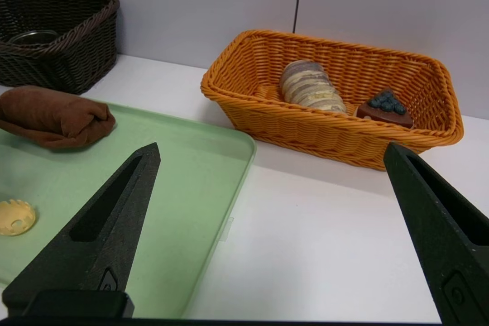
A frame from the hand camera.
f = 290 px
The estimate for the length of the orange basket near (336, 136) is 12 inches.
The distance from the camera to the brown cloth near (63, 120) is 14 inches.
